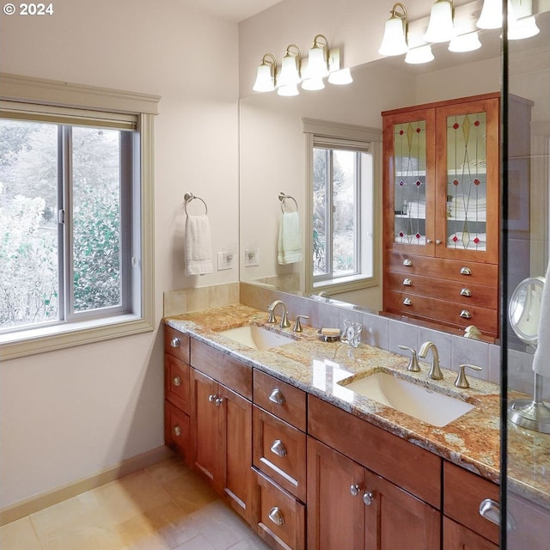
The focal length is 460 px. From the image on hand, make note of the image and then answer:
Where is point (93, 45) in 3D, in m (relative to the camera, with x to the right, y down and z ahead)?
(-0.87, -1.10, 2.22)

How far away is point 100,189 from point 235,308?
3.31ft

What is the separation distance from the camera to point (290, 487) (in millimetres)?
1734

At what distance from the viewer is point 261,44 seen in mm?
2572

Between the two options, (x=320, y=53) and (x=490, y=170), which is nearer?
(x=490, y=170)

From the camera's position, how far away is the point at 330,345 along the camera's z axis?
2.07 m

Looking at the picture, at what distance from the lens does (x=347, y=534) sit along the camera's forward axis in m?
1.50

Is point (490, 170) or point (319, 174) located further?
point (319, 174)

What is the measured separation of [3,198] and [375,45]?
5.93ft

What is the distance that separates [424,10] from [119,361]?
2136 millimetres

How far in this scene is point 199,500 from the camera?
7.59ft

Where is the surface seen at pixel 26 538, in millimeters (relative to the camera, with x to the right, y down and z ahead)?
(-1099, 1164, 2045)

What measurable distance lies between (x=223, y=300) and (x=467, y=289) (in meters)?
1.51

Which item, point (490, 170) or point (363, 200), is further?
point (363, 200)

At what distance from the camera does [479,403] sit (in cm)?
146

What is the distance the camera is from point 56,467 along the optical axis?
229 centimetres

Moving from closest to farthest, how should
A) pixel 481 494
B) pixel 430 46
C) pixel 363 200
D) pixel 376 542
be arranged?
pixel 481 494
pixel 376 542
pixel 430 46
pixel 363 200

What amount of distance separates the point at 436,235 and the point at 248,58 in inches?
63.4

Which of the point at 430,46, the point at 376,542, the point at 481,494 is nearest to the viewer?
the point at 481,494

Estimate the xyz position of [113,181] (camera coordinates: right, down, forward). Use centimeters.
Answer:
(-86, -50, 247)

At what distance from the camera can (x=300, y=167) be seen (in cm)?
245

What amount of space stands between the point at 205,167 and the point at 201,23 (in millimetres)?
784

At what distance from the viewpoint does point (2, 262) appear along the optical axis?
85.0 inches
